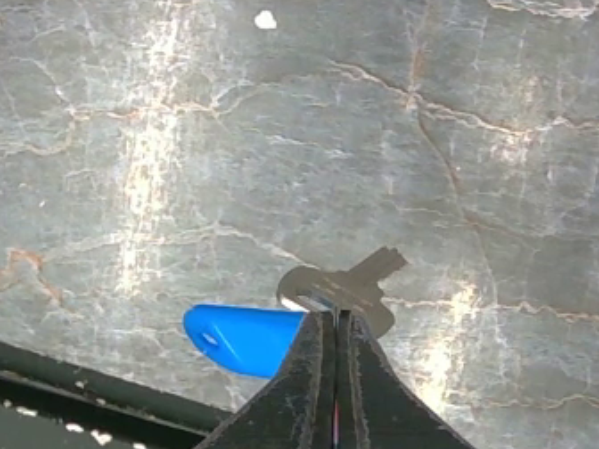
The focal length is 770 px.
<question>Compute the depth of the spot at (516, 310) in camera coordinates. Tell me briefly.</question>
<answer>I'd say 10.9 in.</answer>
<question>The spot at (571, 45) from the spot at (300, 444), distance? Tell me briefly.</question>
<answer>roughly 8.0 in</answer>
<question>what is distance of the spot at (476, 408) to the camera
Tell me briefly.</question>
<answer>Around 11.4 in.</answer>
<question>Can you tell how far the spot at (571, 45) is from the camera? Tell me briefly.</question>
<answer>The depth is 9.8 in.</answer>
<question>What is the direct line distance between the spot at (81, 440) and the spot at (476, 408)? Tell me briefly.</question>
<answer>6.4 in</answer>
<question>Work out whether the spot at (81, 440) or the spot at (300, 444) is the more distant one. Tell me briefly.</question>
<answer>It's the spot at (81, 440).</answer>
<question>Where along the depth axis is the spot at (476, 424), counting from the camera? Tell me briefly.</question>
<answer>I'd say 11.4 in.</answer>
<question>I want to know how far the spot at (184, 148) is from the camera. Tell me briefly.</question>
<answer>Maybe 11.1 in.</answer>
